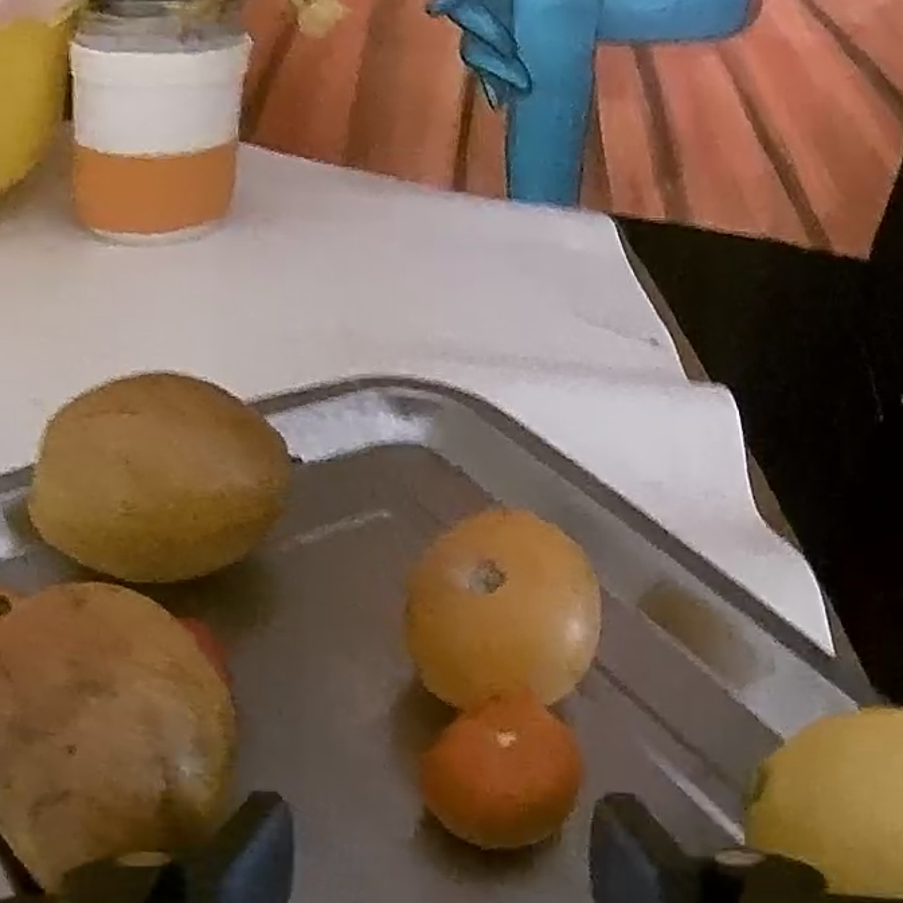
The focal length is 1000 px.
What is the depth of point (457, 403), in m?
0.32
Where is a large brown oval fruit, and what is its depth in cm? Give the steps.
Position in the image: (160, 475)
Endpoints: (40, 452), (282, 506)
Size in pixels = sqrt((282 - 40)**2 + (506 - 452)**2) = 248 px
Physical size ~ 6.3 cm
Distance = focal length * physical size / size in pixels = 1000 * 6.3 / 248 = 25.4 cm
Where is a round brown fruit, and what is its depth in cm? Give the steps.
Position in the image: (503, 608)
Endpoints: (406, 608), (599, 608)
Size in pixels = 599 - 406 = 193 px
Physical size ~ 4.4 cm
Distance = focal length * physical size / size in pixels = 1000 * 4.4 / 193 = 22.8 cm
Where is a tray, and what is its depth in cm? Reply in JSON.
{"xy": [698, 681], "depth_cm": 25.1}
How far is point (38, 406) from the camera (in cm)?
31.8
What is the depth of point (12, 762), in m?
0.16
